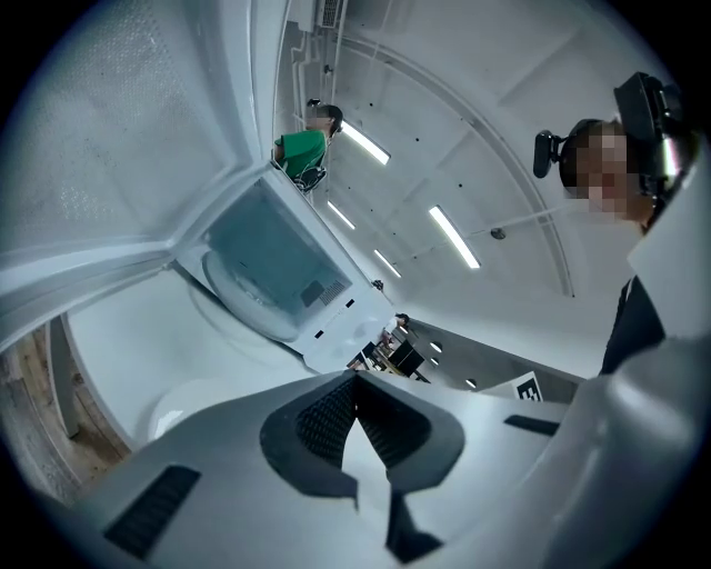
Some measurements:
(1) Could you estimate how much farther the surface at [228, 228] is from the camera than the surface at [237, 195] in millimetres?
Solution: 177
(2) Is the separation between the surface at [308, 386] and the camera under 200 mm?
Solution: yes
(3) Checking: how far is the surface at [370, 130] from my camera right now in millimetres?
Solution: 2543
(4) Find the difference in distance from the camera, the surface at [341, 321] versus the surface at [201, 298]. (Unit: millimetres)
Solution: 145
(5) Find the real distance, not the image one, between the surface at [308, 386] and the surface at [370, 130]. (Unit: millimetres)
Solution: 3926
(6) Between the surface at [201, 298] and the surface at [434, 189], how far is it in millimetres?
Solution: 3503
